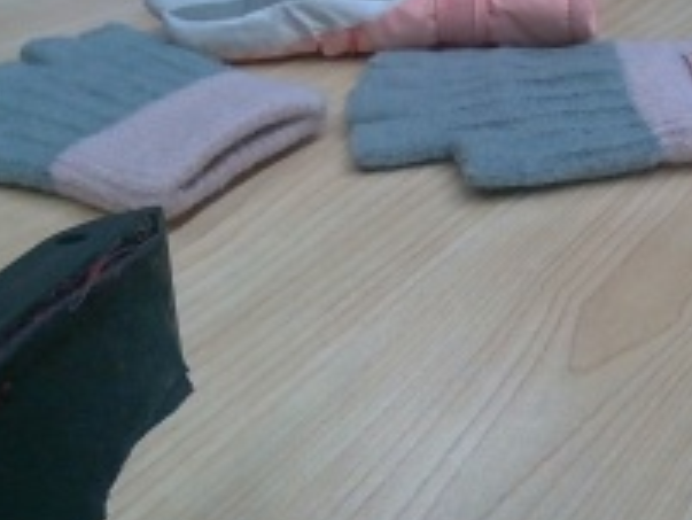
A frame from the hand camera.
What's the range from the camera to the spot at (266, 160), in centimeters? 26.9
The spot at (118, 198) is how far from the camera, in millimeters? 244
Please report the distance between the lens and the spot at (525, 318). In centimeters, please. 19.0
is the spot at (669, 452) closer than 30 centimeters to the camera Yes
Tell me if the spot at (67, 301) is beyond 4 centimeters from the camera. Yes
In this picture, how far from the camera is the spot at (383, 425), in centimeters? 16.9
